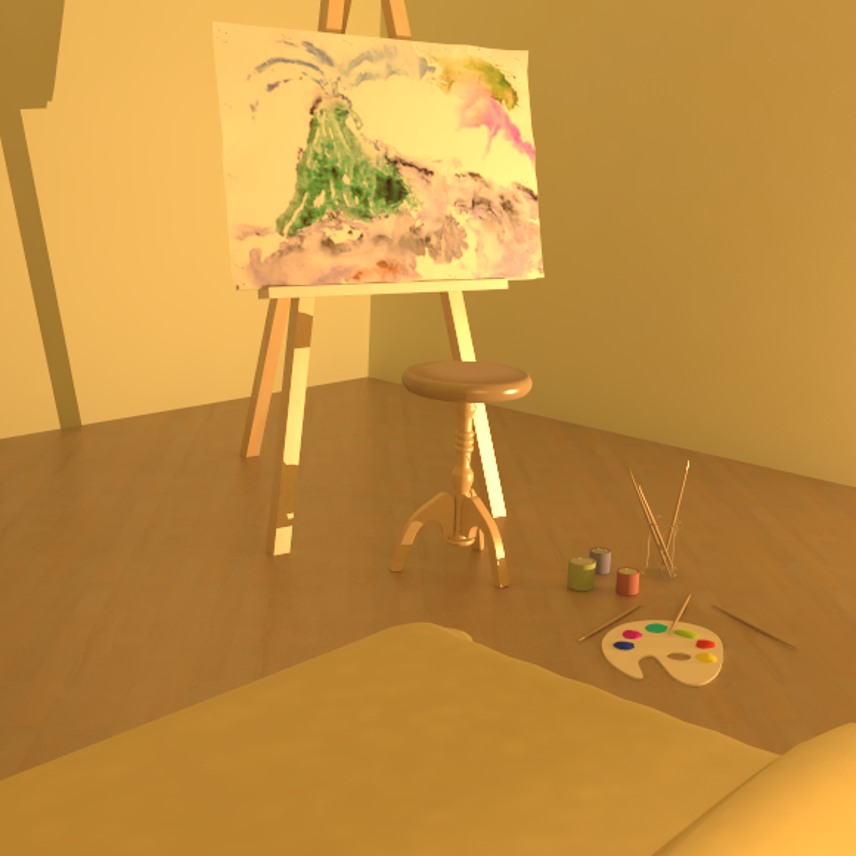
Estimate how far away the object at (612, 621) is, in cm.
327.3
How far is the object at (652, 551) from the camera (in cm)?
363.6
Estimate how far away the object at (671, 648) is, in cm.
312.1
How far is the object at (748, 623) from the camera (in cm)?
330.1
